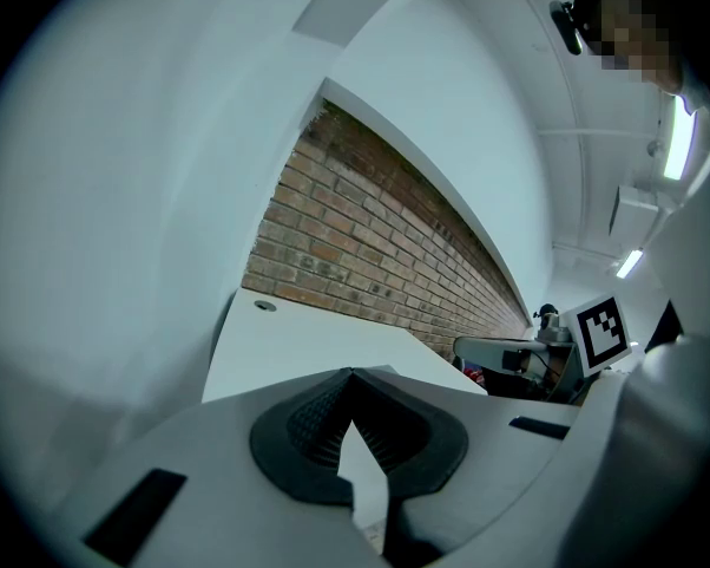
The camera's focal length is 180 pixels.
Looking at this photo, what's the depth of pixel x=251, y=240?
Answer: Roughly 0.490 metres from the viewpoint.
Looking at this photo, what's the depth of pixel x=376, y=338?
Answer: Roughly 0.650 metres from the viewpoint.
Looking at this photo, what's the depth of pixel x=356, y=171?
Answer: Roughly 0.593 metres from the viewpoint.
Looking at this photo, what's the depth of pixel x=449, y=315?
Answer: Roughly 1.169 metres from the viewpoint.
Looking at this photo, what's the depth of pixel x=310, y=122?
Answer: Roughly 0.467 metres from the viewpoint.
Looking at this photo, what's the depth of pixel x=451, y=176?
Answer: Roughly 0.609 metres from the viewpoint.
